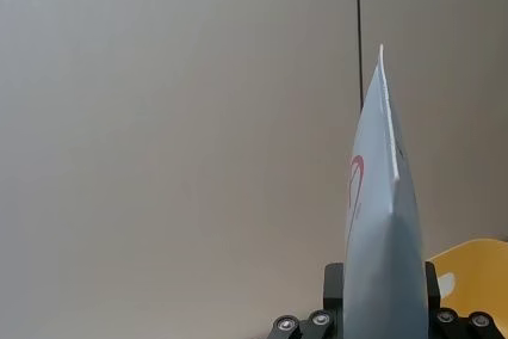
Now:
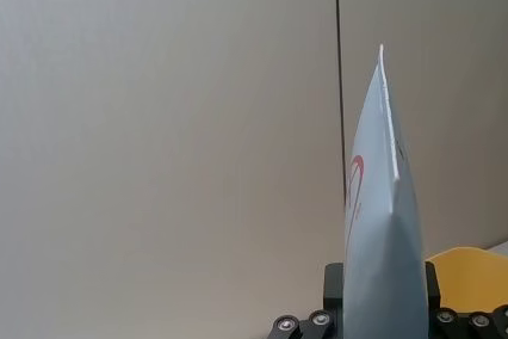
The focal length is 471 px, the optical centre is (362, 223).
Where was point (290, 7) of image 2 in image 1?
[311, 2]
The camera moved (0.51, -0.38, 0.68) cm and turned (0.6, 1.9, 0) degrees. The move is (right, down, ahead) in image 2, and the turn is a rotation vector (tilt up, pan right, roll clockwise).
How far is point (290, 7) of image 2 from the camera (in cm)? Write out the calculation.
Match in image 1: (311, 2)
Lens distortion: small
Corrected for the turn = (311, 2) rotated by (-0.6, -1.9, 0) degrees = (295, 7)
Disparity in x = 295 - 290 = 5 px, too small to triangulate
Estimated depth ≈ 50.7 cm
